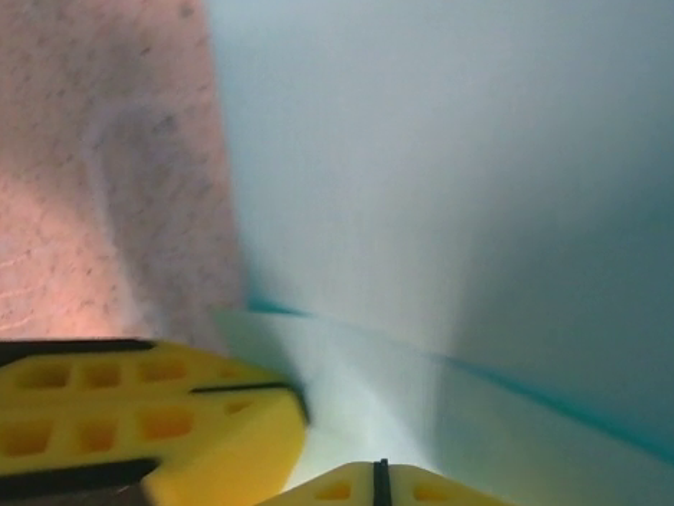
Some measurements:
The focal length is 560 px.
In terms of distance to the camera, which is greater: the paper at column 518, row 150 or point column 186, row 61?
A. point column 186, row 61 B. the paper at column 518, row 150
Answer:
A.
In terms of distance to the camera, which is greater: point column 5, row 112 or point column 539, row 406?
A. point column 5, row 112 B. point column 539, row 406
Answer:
A.
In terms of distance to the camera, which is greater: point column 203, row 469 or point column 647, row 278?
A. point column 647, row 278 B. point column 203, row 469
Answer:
B.
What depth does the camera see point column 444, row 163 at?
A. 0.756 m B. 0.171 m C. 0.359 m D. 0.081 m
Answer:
D.
